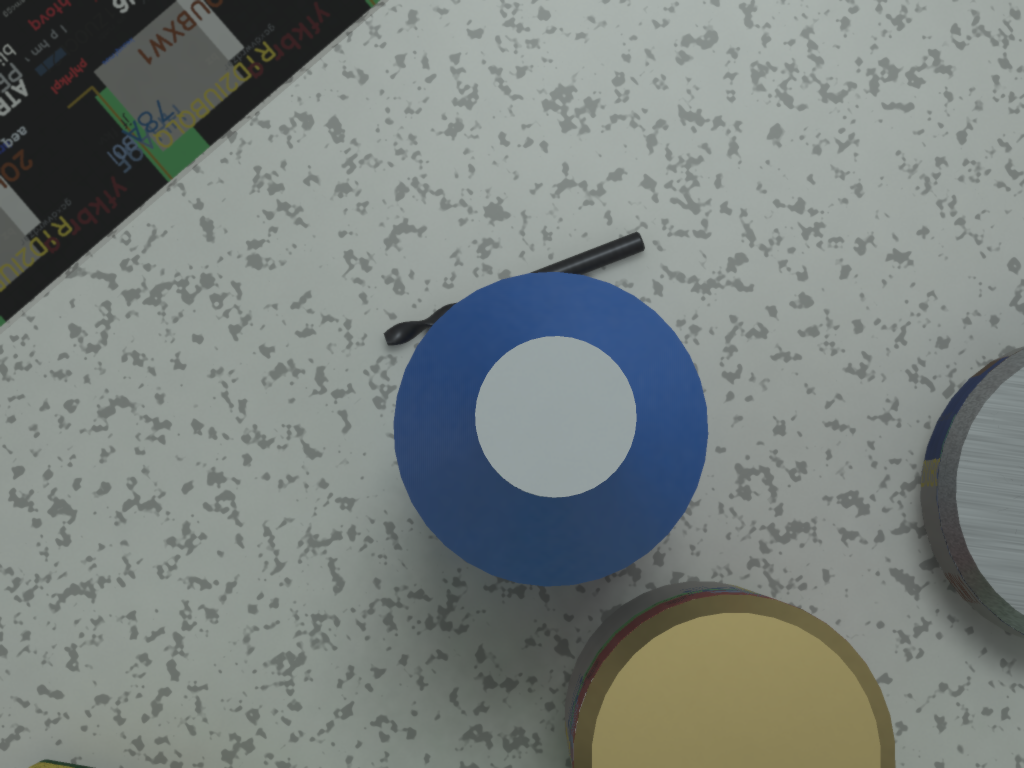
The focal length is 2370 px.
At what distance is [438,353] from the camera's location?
0.49 meters

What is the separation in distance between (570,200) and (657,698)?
0.17 metres

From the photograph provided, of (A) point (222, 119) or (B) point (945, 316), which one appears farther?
(A) point (222, 119)

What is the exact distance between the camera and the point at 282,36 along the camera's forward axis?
62.93 inches

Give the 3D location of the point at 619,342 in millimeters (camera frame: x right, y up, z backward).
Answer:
(22, 8, -480)

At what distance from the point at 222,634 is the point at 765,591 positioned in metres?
0.15

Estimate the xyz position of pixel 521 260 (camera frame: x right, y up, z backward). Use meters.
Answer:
(0.003, 0.034, -0.656)

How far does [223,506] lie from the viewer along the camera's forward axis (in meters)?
0.65

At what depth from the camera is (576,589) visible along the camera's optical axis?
0.65 m

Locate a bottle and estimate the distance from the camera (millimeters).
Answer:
[550,429], 439 millimeters

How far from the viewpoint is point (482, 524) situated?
48.5cm

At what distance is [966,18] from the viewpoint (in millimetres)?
659

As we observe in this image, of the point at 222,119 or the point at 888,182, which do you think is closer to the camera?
the point at 888,182

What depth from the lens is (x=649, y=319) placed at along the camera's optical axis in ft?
1.64

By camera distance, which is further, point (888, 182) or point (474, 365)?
point (888, 182)

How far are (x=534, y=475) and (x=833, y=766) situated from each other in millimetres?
141

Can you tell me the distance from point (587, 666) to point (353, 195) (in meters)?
0.15

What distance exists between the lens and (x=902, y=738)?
64.9 cm
